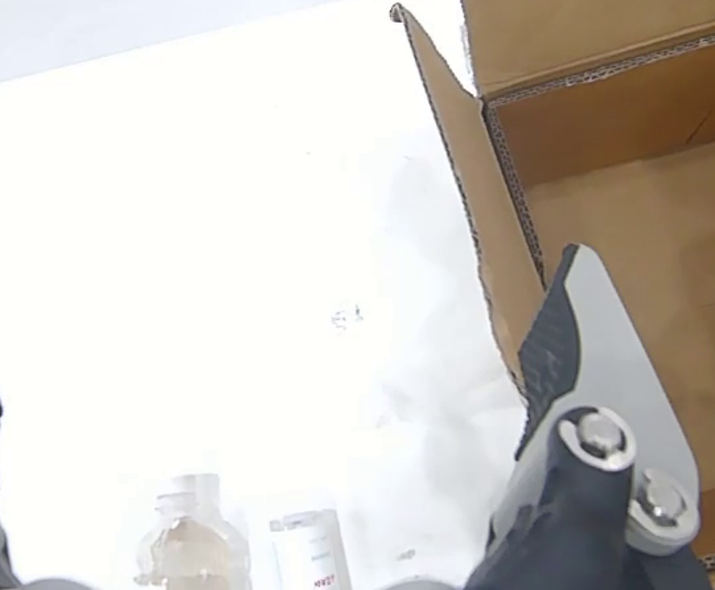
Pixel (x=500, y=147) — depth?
Roughly 34.9 centimetres from the viewpoint.

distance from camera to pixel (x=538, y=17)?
Roughly 31.9 centimetres from the viewpoint.

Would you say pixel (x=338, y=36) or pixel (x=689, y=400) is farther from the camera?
That's pixel (x=338, y=36).

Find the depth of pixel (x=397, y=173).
It's roughly 50.8 centimetres from the lens.

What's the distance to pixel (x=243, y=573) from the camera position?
Depth: 47.1 centimetres.

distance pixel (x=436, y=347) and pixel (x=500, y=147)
17.7 centimetres

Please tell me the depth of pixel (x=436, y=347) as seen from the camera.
That's 48.1 centimetres.

